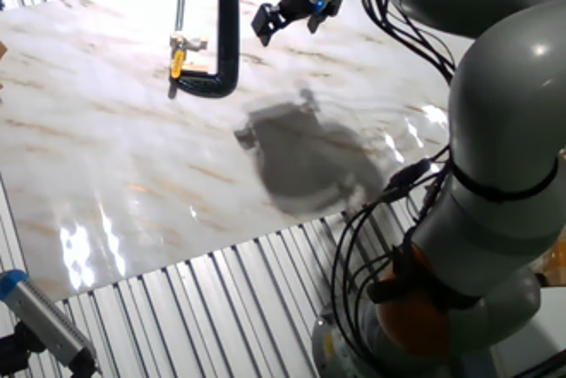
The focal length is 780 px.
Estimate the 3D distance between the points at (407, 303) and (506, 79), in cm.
35.0
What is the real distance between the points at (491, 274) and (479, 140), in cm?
21.2
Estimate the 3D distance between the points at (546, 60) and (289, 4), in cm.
56.4
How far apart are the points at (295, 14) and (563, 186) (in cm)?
54.3
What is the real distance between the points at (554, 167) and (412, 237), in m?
0.216
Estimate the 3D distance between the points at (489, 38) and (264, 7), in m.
0.536
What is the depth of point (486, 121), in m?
0.726
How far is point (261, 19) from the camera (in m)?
1.252
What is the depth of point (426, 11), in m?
0.855
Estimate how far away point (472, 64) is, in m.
0.733
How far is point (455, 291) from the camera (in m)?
0.903
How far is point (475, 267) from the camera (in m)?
0.880
